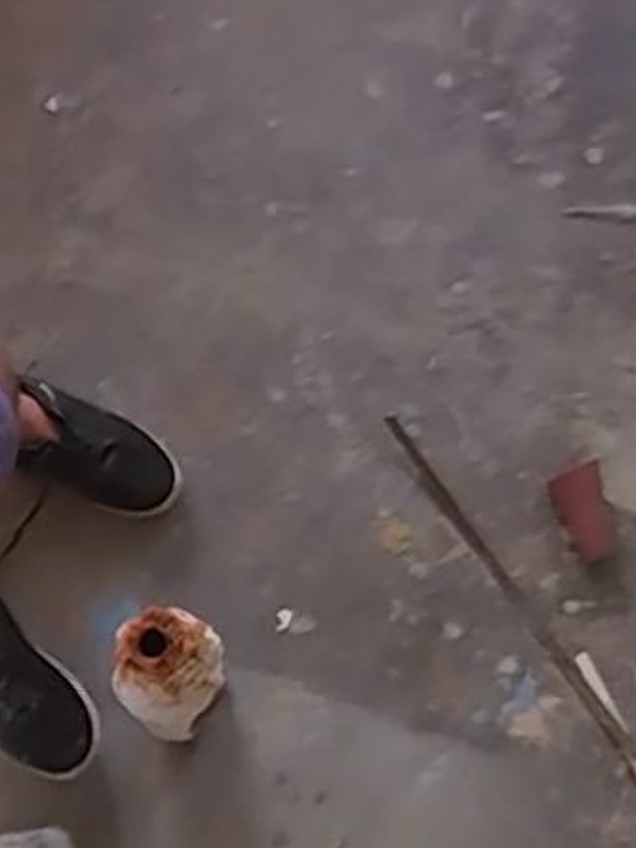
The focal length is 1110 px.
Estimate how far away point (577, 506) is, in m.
1.26
